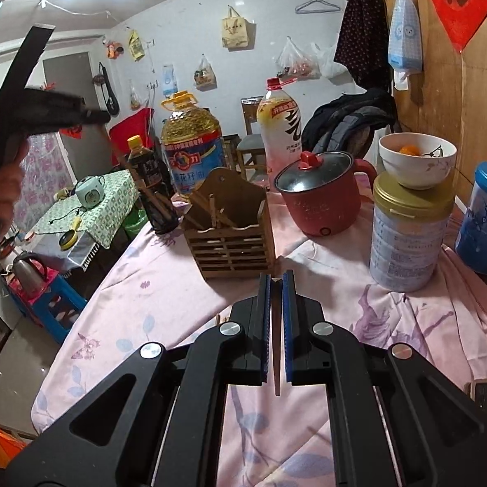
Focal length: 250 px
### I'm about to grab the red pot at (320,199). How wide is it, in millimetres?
roughly 157 millimetres

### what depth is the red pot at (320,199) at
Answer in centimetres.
roughly 46.0 centimetres

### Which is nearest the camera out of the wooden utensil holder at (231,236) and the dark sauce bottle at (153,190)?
the wooden utensil holder

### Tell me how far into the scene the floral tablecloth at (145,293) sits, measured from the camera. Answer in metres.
roughly 0.458 metres

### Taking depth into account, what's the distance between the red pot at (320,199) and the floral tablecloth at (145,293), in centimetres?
roughly 40.2 centimetres

